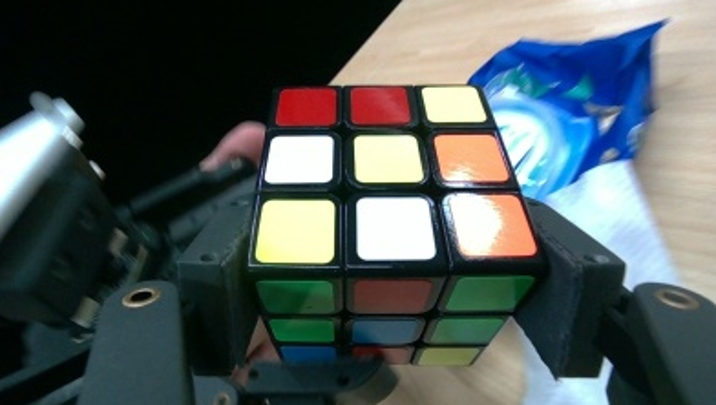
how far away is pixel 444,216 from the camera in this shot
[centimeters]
7.7 cm
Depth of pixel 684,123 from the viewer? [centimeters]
21.8 cm
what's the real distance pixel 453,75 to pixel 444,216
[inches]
12.8 in
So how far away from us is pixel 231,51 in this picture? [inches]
38.9 in
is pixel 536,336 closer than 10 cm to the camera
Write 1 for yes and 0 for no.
1
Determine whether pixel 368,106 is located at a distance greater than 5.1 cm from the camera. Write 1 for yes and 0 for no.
1
